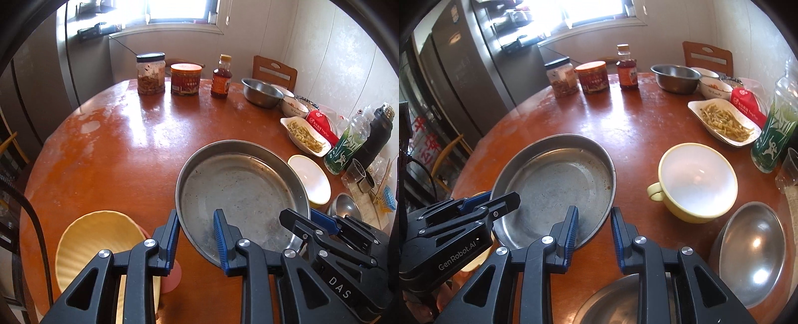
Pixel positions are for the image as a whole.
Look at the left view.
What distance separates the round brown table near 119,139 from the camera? 30.0 cm
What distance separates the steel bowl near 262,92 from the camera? 41.0 cm
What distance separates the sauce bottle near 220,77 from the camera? 40.5 cm
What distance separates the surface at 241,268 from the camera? 6.5 cm
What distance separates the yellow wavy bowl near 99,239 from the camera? 15.6 cm
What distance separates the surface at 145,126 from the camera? 33.4 cm
